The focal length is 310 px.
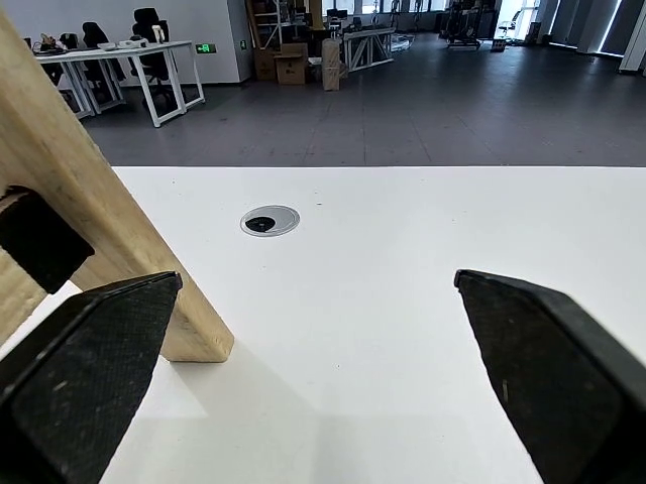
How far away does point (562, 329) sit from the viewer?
5.7cm

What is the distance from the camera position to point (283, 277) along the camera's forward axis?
0.24 m

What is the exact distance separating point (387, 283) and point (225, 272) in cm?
12.8

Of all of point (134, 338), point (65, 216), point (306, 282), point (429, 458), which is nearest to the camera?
point (134, 338)

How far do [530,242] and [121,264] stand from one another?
0.966 ft

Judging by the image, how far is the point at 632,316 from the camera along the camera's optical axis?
0.20 meters

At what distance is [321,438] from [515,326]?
4.53 inches

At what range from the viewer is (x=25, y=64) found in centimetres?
7.8

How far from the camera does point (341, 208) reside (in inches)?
12.63

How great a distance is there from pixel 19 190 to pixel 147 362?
6.8 cm

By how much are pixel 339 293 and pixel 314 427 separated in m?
0.09

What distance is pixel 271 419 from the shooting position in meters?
0.16

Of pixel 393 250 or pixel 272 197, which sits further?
pixel 272 197

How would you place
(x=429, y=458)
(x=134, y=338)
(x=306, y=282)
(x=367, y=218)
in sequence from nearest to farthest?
(x=134, y=338) → (x=429, y=458) → (x=306, y=282) → (x=367, y=218)

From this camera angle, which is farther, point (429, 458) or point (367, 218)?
point (367, 218)

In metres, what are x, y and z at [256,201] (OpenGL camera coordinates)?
(-0.071, 0.066, -0.340)

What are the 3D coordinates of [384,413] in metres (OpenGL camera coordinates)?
(0.032, -0.078, -0.156)

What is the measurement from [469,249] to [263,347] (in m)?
0.19

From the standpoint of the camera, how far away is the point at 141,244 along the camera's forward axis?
11.8 centimetres

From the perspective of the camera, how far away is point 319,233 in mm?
287

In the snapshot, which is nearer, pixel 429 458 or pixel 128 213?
pixel 128 213

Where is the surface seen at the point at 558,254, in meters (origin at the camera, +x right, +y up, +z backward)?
(0.193, 0.005, -0.249)

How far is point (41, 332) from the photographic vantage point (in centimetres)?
5.8
